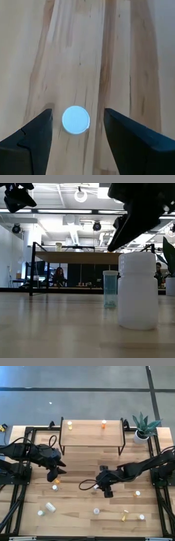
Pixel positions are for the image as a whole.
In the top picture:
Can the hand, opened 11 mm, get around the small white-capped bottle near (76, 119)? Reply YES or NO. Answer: NO
